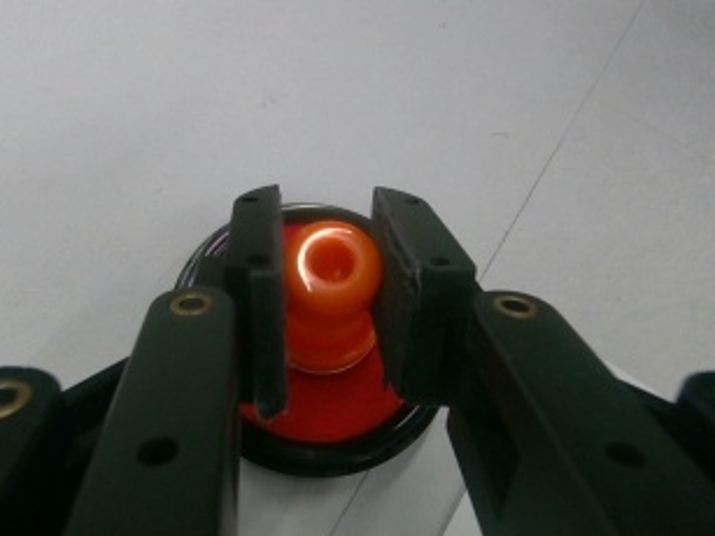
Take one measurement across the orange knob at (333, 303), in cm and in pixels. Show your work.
Actual size: about 3.2 cm
Edges: (333, 222), (333, 371)
Size in pixels = 371 - 222 = 149 px
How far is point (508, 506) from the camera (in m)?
0.06
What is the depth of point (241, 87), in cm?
16.7
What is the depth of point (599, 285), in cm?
14.7
